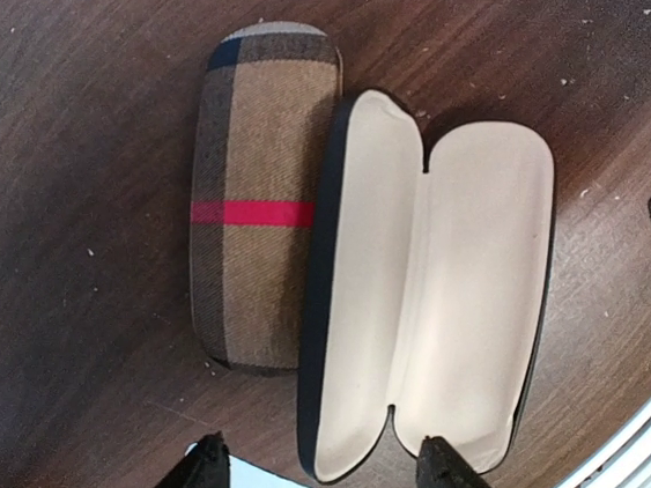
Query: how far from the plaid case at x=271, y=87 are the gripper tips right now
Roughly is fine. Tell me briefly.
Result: The Euclidean distance from the gripper fingertips to the plaid case at x=271, y=87 is 5 inches.
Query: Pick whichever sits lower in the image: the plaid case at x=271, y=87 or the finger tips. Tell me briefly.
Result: The finger tips are lower in the image.
